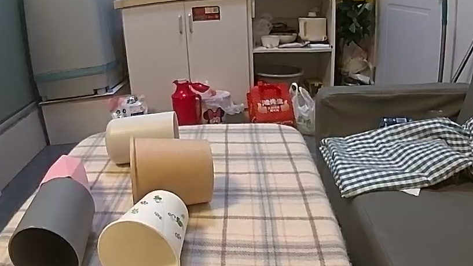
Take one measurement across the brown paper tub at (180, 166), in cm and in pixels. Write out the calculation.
Physical size: about 8.8 cm
Edge pixels: (131, 170), (213, 173)
Size in pixels = sqrt((213 - 131)^2 + (173 - 170)^2) = 82 px
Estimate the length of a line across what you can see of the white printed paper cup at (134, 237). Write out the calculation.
Physical size: about 6.9 cm
Edge pixels: (102, 231), (182, 246)
Size in pixels = sqrt((182 - 102)^2 + (246 - 231)^2) = 81 px
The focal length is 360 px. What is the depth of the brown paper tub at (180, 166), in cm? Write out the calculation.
Distance from the camera = focal length * physical size / size in pixels = 360 * 8.8 / 82 = 38.6 cm
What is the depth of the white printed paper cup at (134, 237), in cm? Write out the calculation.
Distance from the camera = focal length * physical size / size in pixels = 360 * 6.9 / 81 = 30.7 cm
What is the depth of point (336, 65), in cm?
209.7
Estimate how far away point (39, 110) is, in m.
1.992
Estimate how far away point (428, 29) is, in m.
1.335
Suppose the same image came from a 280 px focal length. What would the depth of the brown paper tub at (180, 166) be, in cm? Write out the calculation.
Distance from the camera = focal length * physical size / size in pixels = 280 * 8.8 / 82 = 30.0 cm
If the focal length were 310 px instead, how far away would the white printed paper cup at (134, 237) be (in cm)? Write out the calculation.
Distance from the camera = focal length * physical size / size in pixels = 310 * 6.9 / 81 = 26.4 cm
